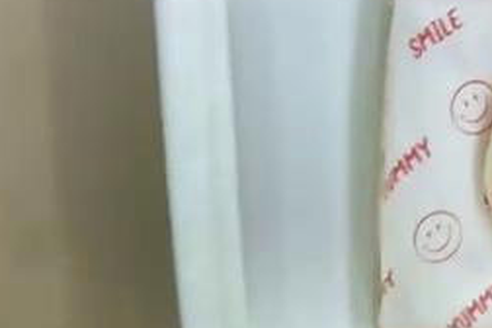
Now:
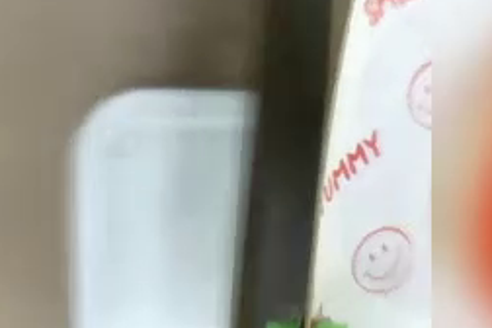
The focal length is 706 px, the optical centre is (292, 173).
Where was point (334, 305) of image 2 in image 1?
moved
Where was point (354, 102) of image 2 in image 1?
moved
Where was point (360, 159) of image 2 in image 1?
moved
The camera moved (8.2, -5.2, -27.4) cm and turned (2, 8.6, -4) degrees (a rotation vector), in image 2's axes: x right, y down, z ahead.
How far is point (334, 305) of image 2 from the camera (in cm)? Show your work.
Match in image 1: it moved, so can't triangulate
Estimated depth ~ 16.0 cm
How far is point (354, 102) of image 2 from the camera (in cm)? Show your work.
Match in image 1: it moved, so can't triangulate
Estimated depth ~ 15.0 cm
